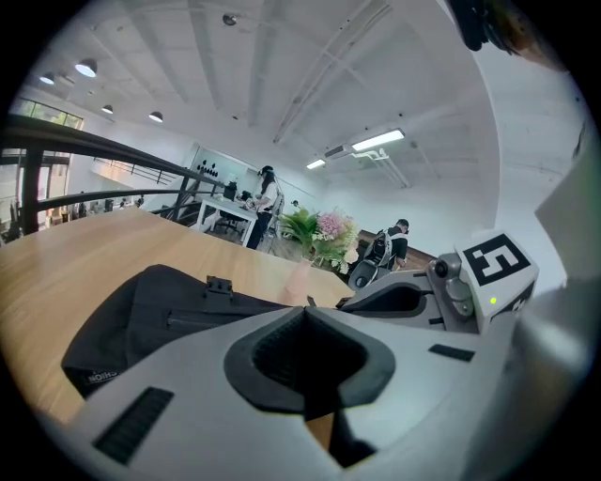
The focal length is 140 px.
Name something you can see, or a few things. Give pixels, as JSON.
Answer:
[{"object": "bag", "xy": [130, 319]}]

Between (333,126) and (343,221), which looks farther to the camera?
(333,126)

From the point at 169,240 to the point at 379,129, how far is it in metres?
3.489

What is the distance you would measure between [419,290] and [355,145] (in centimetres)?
323.3

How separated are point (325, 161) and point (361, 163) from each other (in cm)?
111.0

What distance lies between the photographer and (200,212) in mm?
1603

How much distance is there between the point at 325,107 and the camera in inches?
96.65

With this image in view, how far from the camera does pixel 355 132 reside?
280.3cm

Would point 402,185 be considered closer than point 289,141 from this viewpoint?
Yes

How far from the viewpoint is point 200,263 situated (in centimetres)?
37.6

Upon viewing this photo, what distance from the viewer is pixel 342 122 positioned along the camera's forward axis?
105.82 inches

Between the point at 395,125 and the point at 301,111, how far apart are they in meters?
2.134

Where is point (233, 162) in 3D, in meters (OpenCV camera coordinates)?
(-2.636, -2.953, 4.841)

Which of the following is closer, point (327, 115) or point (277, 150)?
point (327, 115)

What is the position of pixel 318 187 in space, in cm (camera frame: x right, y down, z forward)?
(76.8, -221.2, 588.4)

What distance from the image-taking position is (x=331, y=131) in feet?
10.550

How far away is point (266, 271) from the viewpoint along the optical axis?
0.537m

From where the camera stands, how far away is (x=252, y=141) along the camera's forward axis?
15.134ft
